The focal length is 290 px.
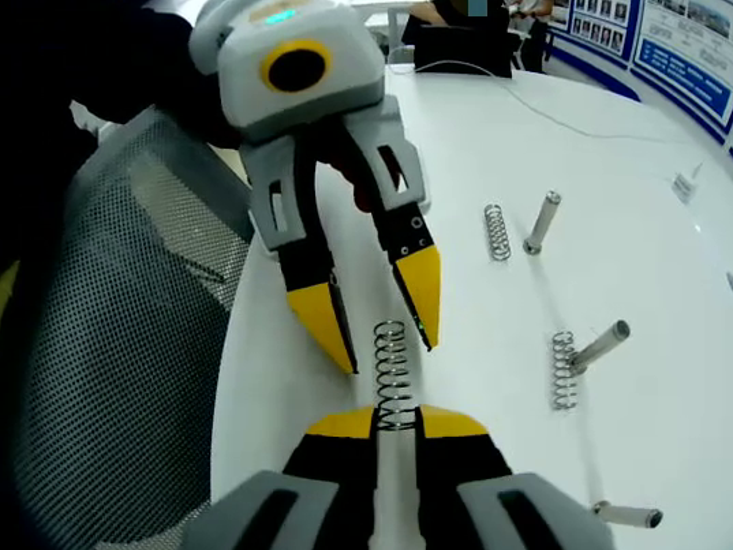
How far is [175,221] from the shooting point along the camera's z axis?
0.697ft

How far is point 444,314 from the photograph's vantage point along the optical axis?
189mm

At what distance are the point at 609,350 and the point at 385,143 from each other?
0.166m

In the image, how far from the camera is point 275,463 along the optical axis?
0.144 meters

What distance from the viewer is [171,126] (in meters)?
0.191

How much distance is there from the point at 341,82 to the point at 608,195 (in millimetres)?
319

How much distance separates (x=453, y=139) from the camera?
12.48 inches

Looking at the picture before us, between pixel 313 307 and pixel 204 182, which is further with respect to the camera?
pixel 204 182

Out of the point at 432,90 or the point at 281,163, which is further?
the point at 432,90

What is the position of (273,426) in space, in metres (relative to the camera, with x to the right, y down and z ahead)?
(-0.061, 0.096, 0.159)

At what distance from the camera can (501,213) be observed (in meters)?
0.236

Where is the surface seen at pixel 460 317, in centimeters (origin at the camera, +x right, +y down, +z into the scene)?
(6.3, 2.9, 18.5)

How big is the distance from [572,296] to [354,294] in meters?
0.168

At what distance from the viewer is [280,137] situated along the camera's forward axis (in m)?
0.132

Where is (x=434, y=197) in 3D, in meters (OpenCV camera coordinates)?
(0.063, -0.073, 0.257)

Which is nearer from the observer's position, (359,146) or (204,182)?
(359,146)

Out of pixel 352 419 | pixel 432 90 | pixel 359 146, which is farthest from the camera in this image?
pixel 432 90

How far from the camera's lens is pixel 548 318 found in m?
0.173

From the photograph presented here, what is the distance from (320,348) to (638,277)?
28.1 cm

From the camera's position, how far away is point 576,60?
71.90 inches

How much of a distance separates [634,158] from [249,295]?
560 mm

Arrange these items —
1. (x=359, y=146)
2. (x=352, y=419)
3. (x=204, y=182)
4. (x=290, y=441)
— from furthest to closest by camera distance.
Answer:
1. (x=204, y=182)
2. (x=290, y=441)
3. (x=359, y=146)
4. (x=352, y=419)

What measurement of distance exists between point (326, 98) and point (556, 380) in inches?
8.21
